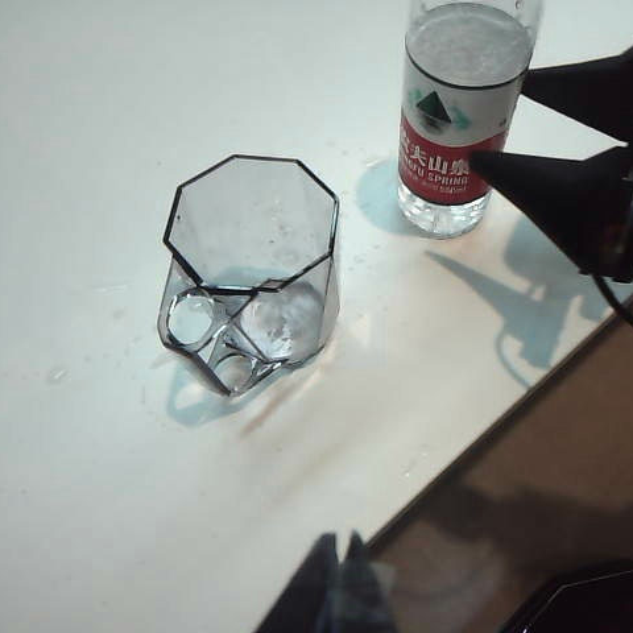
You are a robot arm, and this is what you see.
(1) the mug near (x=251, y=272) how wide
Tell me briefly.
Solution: It measures about 0.079 meters.
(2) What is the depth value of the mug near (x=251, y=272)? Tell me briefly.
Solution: About 0.379 meters from the camera.
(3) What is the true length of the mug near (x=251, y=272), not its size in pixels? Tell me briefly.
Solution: My estimate is 0.132 meters.
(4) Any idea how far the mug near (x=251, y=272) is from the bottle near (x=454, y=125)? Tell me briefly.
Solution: Close to 0.155 meters.
